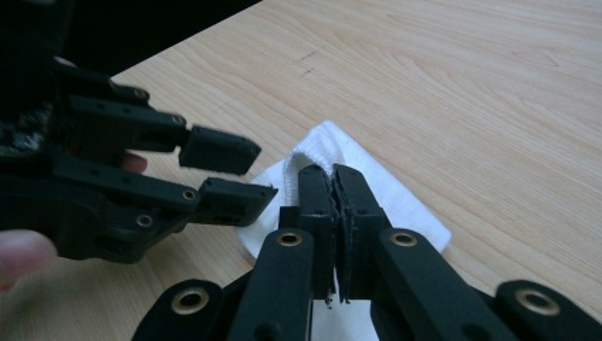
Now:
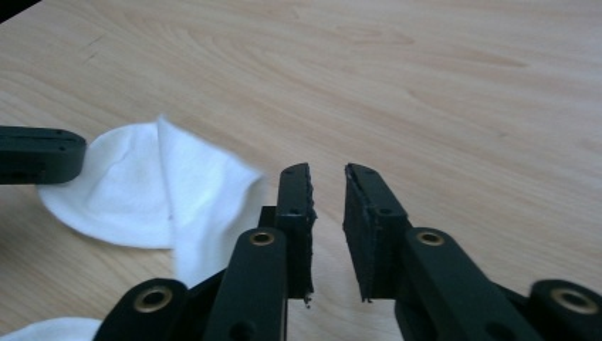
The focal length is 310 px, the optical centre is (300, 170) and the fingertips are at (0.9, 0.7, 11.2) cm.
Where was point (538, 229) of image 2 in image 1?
out of view
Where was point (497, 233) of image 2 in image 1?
out of view
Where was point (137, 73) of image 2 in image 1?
[364, 98]
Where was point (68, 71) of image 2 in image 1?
[287, 83]
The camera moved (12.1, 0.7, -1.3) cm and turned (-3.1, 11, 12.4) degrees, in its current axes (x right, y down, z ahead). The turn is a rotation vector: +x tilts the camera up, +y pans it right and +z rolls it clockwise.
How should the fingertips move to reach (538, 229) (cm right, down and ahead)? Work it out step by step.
Same point in image 1: out of view, so can't triangulate
Depth ≈ 13.4 cm
Right of the camera = (x - centre x) * depth / focal length = (538 - 300) * 13.4 / 310 = 10.3 cm
Down from the camera = (y - centre y) * depth / focal length = (229 - 170) * 13.4 / 310 = 2.6 cm
From the fingertips = (right, down, depth) - fingertips = (10.3, 2.6, 13.4) - (0.9, 0.7, 11.2) = (9.4, 1.9, 2.2) cm
Between the fingers? no
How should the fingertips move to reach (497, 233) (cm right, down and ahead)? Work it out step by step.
Same point in image 1: out of view, so can't triangulate
Depth ≈ 13.5 cm
Right of the camera = (x - centre x) * depth / focal length = (497 - 300) * 13.5 / 310 = 8.6 cm
Down from the camera = (y - centre y) * depth / focal length = (233 - 170) * 13.5 / 310 = 2.7 cm
From the fingertips = (right, down, depth) - fingertips = (8.6, 2.7, 13.5) - (0.9, 0.7, 11.2) = (7.7, 2.0, 2.3) cm
Between the fingers? no
